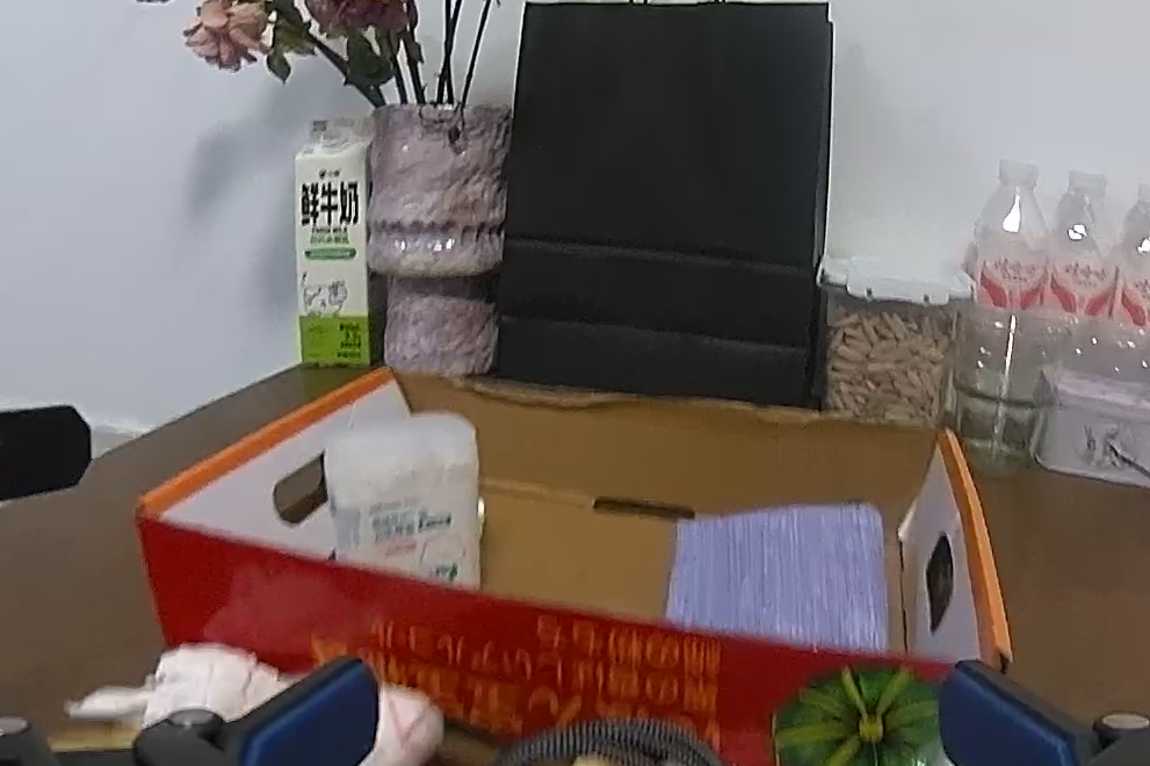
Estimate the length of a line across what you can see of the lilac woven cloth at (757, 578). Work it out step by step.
Actual size ≈ 9.5 cm
Endpoints: (670, 578), (884, 578)
Apparent size = 884 - 670 = 214 px
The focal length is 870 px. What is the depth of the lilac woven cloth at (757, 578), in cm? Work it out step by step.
Depth = focal length · actual size / apparent size = 870 · 9.5 / 214 = 38.6 cm
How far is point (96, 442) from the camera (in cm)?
102.7
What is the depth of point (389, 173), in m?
0.68
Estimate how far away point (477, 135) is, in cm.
66.7
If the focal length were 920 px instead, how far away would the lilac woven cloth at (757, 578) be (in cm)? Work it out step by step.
Depth = focal length · actual size / apparent size = 920 · 9.5 / 214 = 40.8 cm
